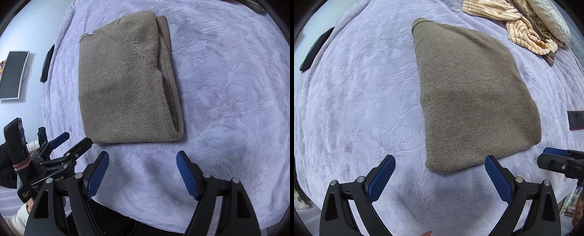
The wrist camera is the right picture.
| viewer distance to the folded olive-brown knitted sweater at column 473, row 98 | 150 mm |
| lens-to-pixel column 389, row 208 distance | 141 mm |
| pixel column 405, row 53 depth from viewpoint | 199 mm |
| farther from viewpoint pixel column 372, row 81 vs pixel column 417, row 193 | Pixel column 372, row 81 |
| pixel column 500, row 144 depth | 151 mm |
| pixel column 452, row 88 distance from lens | 149 mm |
